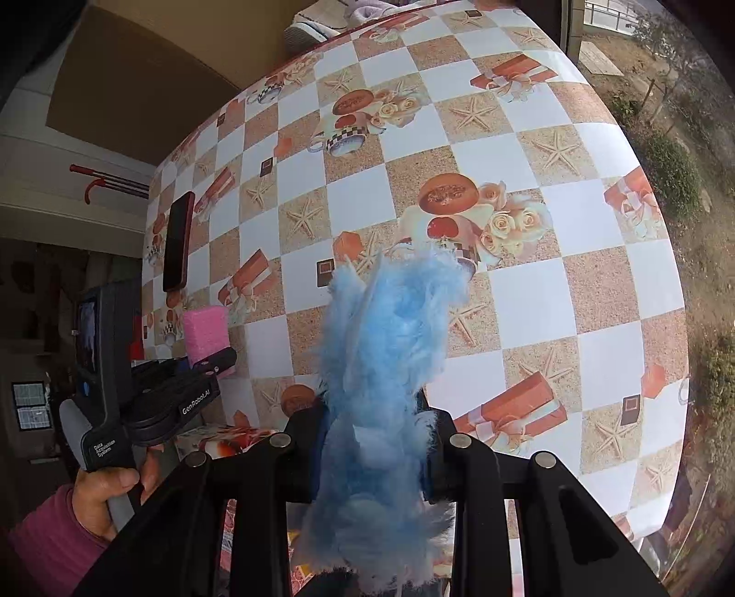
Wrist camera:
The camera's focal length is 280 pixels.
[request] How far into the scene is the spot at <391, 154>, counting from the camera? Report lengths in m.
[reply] 0.246
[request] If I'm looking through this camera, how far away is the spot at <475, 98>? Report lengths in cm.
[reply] 21.2
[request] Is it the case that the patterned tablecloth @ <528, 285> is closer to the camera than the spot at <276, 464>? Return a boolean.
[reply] false
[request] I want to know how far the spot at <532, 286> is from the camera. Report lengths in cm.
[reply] 19.7
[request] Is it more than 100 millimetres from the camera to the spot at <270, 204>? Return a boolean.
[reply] true
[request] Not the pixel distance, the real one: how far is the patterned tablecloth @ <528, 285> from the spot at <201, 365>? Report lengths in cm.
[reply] 27.4
